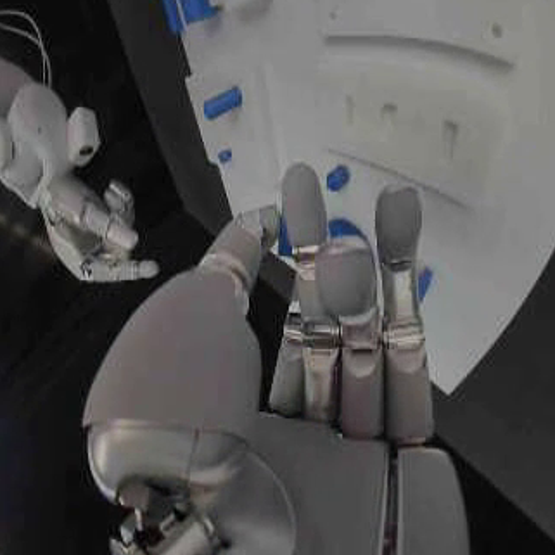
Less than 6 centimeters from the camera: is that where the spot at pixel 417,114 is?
no
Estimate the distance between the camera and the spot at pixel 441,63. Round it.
8 centimeters
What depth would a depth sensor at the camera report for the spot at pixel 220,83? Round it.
20 centimeters
